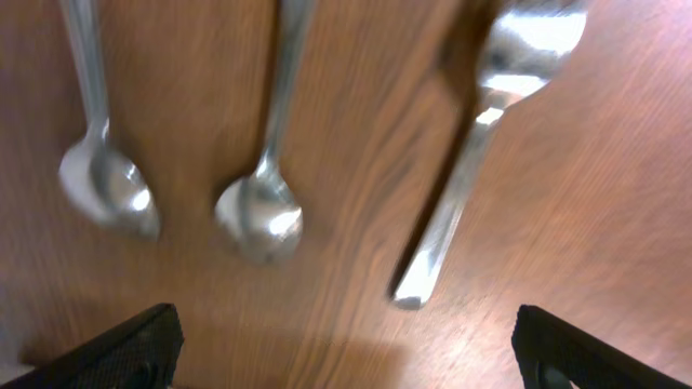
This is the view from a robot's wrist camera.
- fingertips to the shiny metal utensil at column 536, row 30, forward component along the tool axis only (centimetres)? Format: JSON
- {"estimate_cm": 7.2}
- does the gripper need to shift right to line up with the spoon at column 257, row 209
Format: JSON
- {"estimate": false}
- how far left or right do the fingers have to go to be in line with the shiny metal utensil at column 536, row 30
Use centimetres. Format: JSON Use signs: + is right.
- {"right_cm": 7.2}
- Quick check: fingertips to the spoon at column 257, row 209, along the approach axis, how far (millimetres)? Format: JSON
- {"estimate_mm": 84}
